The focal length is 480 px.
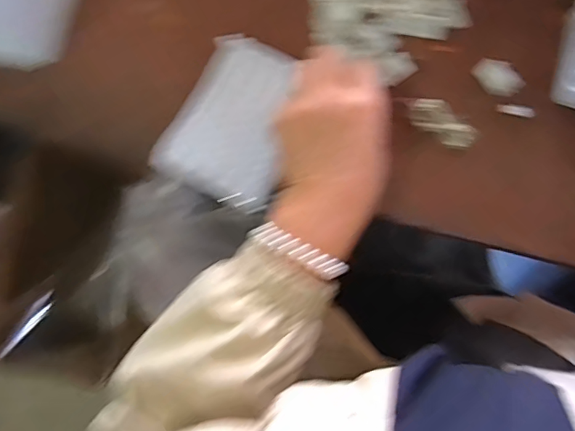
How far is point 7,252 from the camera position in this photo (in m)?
0.953

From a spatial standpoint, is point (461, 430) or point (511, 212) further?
point (511, 212)

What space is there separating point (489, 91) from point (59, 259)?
35.10 inches

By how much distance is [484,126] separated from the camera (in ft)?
1.308

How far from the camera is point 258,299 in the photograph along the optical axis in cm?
31.7

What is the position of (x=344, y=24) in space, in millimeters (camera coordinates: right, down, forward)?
(54, -178, 431)

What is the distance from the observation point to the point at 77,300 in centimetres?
100.6

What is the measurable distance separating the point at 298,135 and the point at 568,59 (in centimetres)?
25.2

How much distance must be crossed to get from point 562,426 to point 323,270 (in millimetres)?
162

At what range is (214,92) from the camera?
41.7 centimetres

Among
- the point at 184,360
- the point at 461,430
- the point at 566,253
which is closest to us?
the point at 461,430

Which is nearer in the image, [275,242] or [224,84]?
[275,242]

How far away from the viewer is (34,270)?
3.206ft

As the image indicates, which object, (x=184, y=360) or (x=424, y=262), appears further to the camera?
(x=424, y=262)

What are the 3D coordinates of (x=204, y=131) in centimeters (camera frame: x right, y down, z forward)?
(-6.9, -7.2, 41.0)

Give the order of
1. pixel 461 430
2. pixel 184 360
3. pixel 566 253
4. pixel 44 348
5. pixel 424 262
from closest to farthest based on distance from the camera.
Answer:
pixel 461 430
pixel 184 360
pixel 566 253
pixel 424 262
pixel 44 348

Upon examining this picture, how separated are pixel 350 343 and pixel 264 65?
0.272m

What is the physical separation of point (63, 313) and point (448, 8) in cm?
89.1

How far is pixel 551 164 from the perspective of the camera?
1.294 ft

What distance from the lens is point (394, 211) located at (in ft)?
1.278

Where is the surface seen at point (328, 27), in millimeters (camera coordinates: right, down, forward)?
(39, -177, 435)

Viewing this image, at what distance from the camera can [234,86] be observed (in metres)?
0.414

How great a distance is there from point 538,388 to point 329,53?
27.7 centimetres
